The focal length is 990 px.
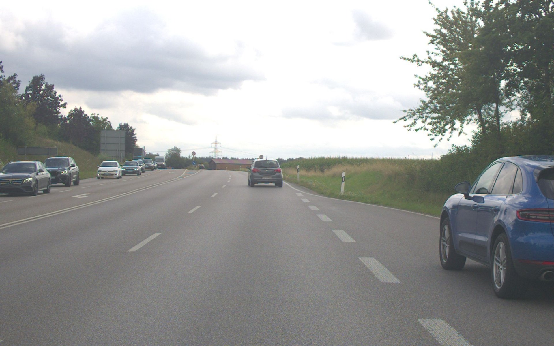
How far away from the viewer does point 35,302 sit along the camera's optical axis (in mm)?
10412

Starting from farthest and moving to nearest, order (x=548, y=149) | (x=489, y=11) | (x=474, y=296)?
(x=489, y=11) → (x=548, y=149) → (x=474, y=296)

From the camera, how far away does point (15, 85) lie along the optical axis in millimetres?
79083

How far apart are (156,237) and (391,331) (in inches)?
402

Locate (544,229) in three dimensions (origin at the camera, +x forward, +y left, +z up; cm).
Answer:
(988, -269, -60)

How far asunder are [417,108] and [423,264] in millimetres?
29978

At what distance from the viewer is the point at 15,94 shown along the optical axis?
78981 millimetres

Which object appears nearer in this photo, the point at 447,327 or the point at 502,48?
the point at 447,327

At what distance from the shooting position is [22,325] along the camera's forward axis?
8822mm

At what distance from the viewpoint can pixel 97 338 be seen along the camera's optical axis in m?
8.31

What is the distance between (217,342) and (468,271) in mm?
5730

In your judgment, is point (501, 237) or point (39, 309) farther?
point (501, 237)

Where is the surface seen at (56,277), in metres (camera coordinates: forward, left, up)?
(12.60, 2.79, -1.36)

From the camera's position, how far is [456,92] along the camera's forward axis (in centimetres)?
3930

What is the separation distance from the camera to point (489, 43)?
38.9m

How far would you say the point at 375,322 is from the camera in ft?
30.5

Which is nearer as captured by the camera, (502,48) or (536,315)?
(536,315)

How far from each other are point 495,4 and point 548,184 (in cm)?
2758

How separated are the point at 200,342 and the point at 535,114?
3051 cm

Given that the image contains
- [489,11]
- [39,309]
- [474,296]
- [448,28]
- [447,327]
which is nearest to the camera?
[447,327]

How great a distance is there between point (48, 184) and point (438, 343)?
118 ft

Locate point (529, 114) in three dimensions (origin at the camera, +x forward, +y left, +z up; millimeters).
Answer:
(36633, -9411, 2042)

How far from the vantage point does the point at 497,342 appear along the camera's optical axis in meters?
8.31
